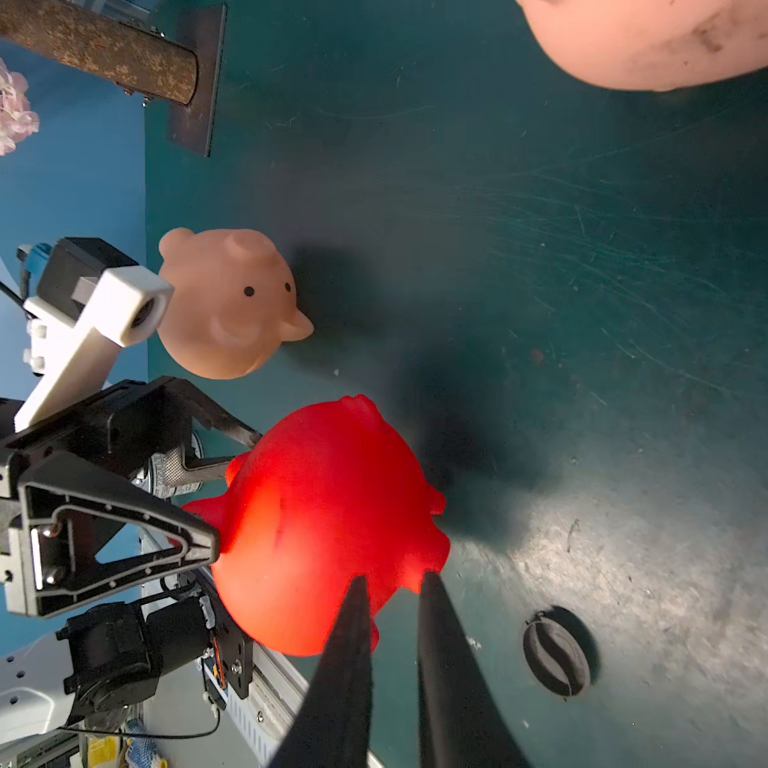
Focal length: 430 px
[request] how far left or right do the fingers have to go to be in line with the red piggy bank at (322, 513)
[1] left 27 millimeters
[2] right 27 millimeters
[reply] [1] left 27 millimeters
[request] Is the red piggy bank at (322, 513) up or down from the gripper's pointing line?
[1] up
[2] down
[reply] [2] down
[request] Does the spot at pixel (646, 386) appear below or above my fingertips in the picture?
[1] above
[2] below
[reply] [1] above
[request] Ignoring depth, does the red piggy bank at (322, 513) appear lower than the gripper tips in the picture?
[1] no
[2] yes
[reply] [1] no
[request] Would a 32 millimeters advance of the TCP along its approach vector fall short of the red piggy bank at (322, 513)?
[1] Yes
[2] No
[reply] [1] Yes
